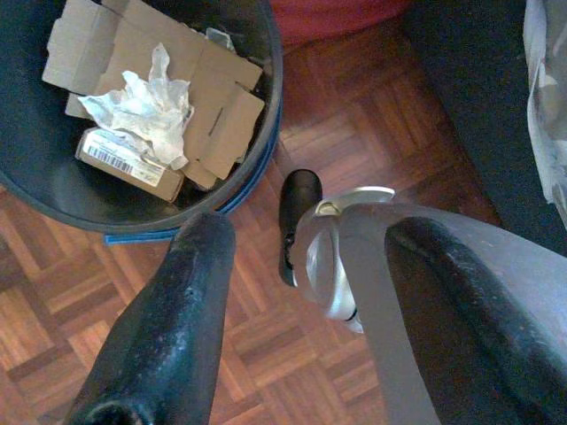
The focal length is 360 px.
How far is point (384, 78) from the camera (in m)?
0.613
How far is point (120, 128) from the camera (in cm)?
44.6
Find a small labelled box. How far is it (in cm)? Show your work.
Pixel: (128, 163)
Edge pixels: (81, 139), (181, 187)
Span in the image = sqrt((181 - 81)**2 + (187 - 139)**2) = 111 px
Real span ~ 12.8 cm
Distance = focal length * real span / span in the image = 360 * 12.8 / 111 = 41.5 cm
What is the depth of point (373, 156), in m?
0.621
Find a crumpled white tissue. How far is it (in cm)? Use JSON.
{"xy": [134, 101], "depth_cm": 44.3}
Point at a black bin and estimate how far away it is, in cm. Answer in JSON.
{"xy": [270, 98], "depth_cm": 35.0}
